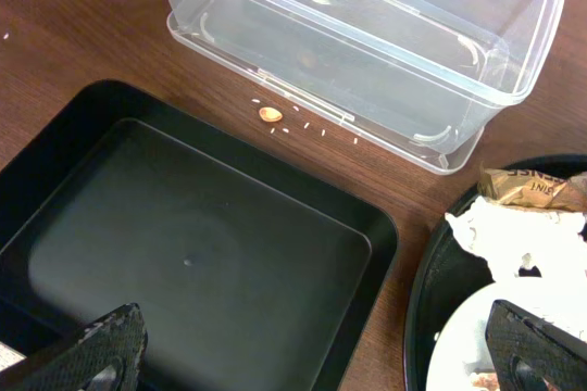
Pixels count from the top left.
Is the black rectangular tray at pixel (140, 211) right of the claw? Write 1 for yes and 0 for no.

0

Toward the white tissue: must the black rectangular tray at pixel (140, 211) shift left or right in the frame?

right

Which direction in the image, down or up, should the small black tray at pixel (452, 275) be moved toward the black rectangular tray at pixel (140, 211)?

up

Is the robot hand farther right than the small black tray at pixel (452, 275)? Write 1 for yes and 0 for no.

0

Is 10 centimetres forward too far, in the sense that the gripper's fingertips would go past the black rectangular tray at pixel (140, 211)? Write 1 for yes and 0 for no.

0

